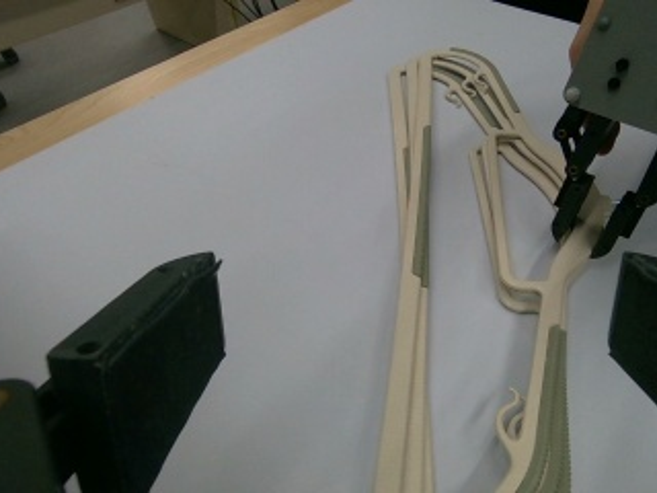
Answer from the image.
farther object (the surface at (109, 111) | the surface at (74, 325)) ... the surface at (109, 111)
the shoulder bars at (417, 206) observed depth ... 30.3 cm
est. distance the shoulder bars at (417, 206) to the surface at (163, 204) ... 18.2 cm
